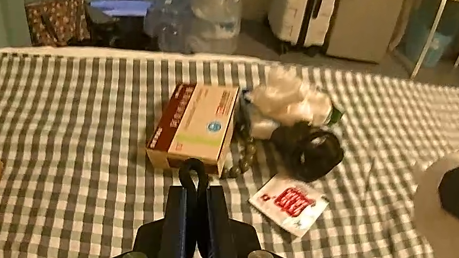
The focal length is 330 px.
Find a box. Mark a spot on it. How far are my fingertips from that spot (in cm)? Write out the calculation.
Where the fingertips would meet: pixel (192, 197), depth ≈ 13.1 cm
Box: pixel (197, 119), depth ≈ 32.9 cm
Forward = object depth − fingertip depth = 32.9 − 13.1 = 19.8 cm
Right of the fingertips ≈ 0.5 cm
Down from the fingertips ≈ -2.7 cm
Straight-line distance = √(forward² + right² + down²) = √(19.8² + 0.5² + (-2.7)²) = 20.0 cm
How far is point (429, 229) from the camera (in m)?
0.10
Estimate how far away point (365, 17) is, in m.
1.48
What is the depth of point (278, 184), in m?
0.32
